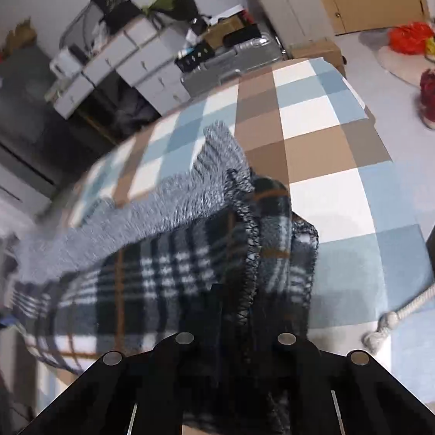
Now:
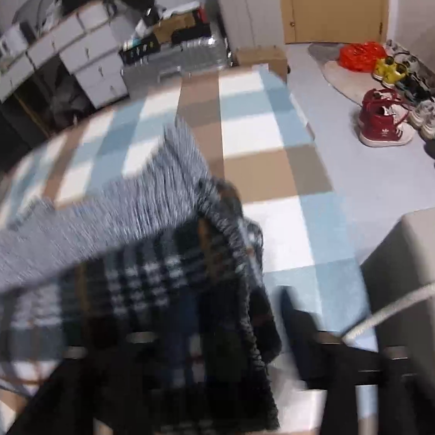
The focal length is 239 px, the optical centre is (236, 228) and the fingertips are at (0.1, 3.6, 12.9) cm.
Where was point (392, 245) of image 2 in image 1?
out of view
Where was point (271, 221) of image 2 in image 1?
[332, 194]
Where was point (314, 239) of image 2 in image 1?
[374, 208]
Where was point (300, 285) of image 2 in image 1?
[363, 253]
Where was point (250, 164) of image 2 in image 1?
[310, 143]
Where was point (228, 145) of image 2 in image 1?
[287, 129]
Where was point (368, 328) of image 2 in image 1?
[430, 297]
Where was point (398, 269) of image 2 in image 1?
out of view
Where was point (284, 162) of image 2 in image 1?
[341, 138]
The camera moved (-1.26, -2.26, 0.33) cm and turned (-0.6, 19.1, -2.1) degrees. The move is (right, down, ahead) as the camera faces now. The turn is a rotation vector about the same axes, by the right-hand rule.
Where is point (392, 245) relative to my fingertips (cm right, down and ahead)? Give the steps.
Same point in image 1: out of view, so can't triangulate
Depth ≈ 14.5 cm
Right of the camera ≈ 11.2 cm
Down from the camera ≈ 1.2 cm
Offset = (right, down, depth) − fingertips = (11.2, 1.2, 14.5) − (0.1, 3.6, 12.9) = (11.1, -2.4, 1.6) cm
If I closed now, would that point be between the fingertips? no
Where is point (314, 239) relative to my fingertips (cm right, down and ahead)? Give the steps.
Same point in image 1: (374, 208)
Lens distortion: too large to triangulate
Depth ≈ 17.6 cm
Right of the camera ≈ 6.0 cm
Down from the camera ≈ 0.8 cm
Offset = (right, down, depth) − fingertips = (6.0, 0.8, 17.6) − (0.1, 3.6, 12.9) = (5.9, -2.8, 4.7) cm
If I closed now, would that point be between the fingertips? no
